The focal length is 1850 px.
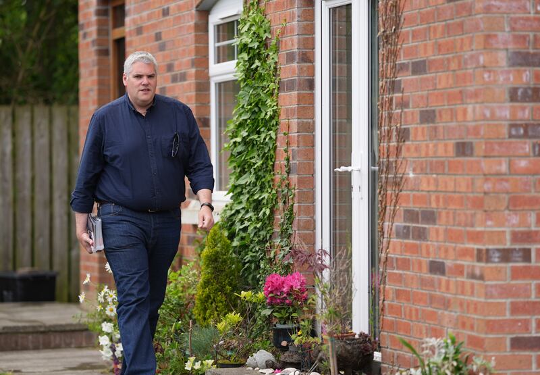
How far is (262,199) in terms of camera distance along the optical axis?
13.0 metres

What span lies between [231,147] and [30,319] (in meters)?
4.65

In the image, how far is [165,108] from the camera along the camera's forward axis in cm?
1107

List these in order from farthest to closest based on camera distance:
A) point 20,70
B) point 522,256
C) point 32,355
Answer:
point 20,70 > point 32,355 > point 522,256

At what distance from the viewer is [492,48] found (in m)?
8.89

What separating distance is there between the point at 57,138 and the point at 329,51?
9.58m

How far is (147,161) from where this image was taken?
1068 centimetres

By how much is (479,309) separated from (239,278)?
4.51 metres

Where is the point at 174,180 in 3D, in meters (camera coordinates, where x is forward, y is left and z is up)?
(10.87, 0.56, 0.04)

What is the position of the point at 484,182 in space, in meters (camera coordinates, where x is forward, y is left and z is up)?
(8.93, -1.04, 0.02)

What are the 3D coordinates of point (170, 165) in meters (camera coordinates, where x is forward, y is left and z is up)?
(10.84, 0.58, 0.13)

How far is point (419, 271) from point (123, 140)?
195 cm

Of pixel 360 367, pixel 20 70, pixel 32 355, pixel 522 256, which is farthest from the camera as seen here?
pixel 20 70

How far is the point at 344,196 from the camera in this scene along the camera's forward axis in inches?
469

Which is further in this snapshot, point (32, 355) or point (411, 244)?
point (32, 355)

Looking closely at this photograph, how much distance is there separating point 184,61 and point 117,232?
5.32m

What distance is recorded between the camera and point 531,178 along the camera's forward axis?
8984 millimetres

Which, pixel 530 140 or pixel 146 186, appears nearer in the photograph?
pixel 530 140

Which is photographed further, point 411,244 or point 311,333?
point 311,333

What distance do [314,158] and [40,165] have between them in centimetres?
933

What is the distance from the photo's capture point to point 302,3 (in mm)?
12211

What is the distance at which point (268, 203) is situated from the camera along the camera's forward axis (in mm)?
12804

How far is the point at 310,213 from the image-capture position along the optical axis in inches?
485
